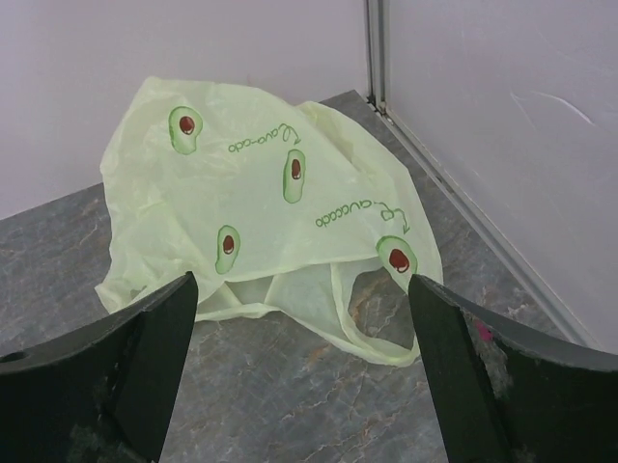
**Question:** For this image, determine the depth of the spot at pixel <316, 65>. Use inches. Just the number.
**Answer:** 25

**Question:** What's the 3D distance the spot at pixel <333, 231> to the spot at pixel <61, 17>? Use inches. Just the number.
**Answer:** 18

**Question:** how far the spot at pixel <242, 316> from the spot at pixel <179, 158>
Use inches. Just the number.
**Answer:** 8

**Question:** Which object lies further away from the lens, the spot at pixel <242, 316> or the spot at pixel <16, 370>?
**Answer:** spot at pixel <242, 316>

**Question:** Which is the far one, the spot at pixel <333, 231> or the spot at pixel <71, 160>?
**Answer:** spot at pixel <71, 160>

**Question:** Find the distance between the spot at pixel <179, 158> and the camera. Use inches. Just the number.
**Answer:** 19

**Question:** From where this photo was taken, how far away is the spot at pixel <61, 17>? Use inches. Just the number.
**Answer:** 19

